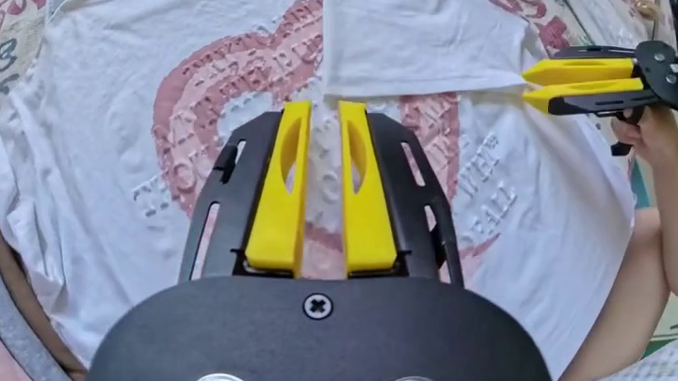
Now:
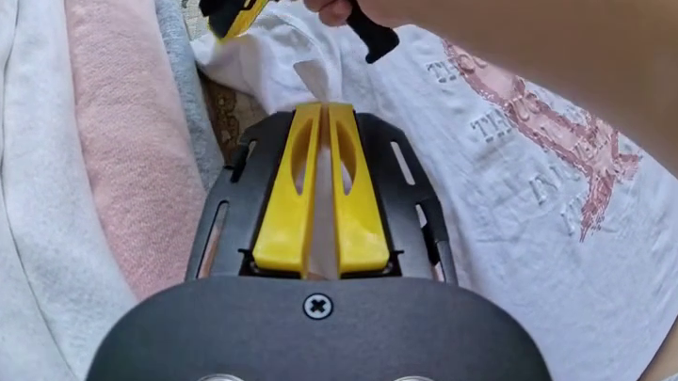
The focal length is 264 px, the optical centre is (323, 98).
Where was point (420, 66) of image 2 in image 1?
[122, 197]
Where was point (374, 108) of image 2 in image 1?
[91, 252]
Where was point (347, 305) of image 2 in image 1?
on the gripper
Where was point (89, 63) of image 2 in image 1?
out of view
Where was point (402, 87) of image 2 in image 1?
[106, 231]
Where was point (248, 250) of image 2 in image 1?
on the gripper
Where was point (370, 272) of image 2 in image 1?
on the gripper
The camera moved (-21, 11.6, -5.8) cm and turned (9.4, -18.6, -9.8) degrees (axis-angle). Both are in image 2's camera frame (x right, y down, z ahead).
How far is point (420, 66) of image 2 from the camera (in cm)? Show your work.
In image 1: (122, 197)
Lens distortion: too large to triangulate
Depth ≈ 25.3 cm
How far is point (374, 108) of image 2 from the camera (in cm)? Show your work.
In image 1: (91, 252)
Lens distortion: too large to triangulate
Depth ≈ 24.3 cm
